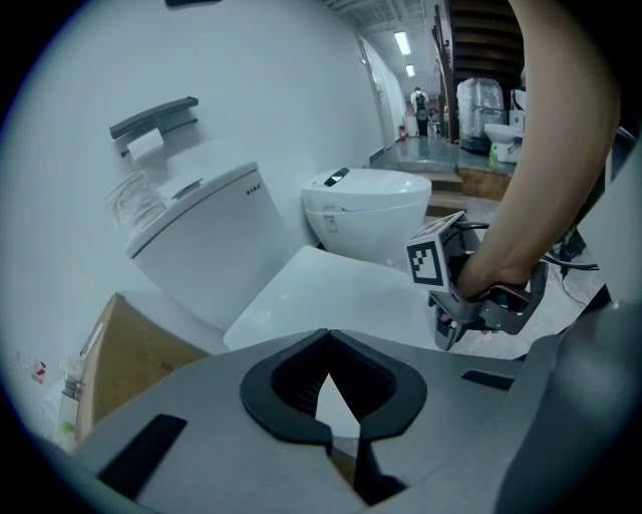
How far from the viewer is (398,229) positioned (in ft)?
2.16

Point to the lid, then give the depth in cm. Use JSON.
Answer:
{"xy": [330, 292], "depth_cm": 34.0}

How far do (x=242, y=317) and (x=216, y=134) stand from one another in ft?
2.17

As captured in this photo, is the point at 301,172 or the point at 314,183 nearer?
the point at 314,183

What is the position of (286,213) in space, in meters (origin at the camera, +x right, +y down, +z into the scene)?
(-0.208, -0.235, 0.792)

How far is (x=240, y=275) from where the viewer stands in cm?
35.2

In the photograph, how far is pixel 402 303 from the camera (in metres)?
0.29

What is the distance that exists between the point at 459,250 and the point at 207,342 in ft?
2.90

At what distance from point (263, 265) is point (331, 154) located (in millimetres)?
1015

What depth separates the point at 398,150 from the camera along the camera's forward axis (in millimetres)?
1924

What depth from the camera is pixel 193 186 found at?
264mm

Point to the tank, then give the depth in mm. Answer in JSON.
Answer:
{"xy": [200, 241], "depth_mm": 266}

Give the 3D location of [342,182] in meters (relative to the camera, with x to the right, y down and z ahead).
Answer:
(0.089, -0.370, 0.704)

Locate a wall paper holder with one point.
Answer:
[154,120]

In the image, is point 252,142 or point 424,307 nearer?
point 424,307

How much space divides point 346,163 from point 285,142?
2.268ft

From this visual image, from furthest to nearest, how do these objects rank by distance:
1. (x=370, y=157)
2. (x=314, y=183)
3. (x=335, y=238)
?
1. (x=370, y=157)
2. (x=335, y=238)
3. (x=314, y=183)

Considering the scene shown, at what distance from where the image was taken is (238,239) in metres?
0.34

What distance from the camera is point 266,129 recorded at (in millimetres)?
567

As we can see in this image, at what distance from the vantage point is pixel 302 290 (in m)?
0.36
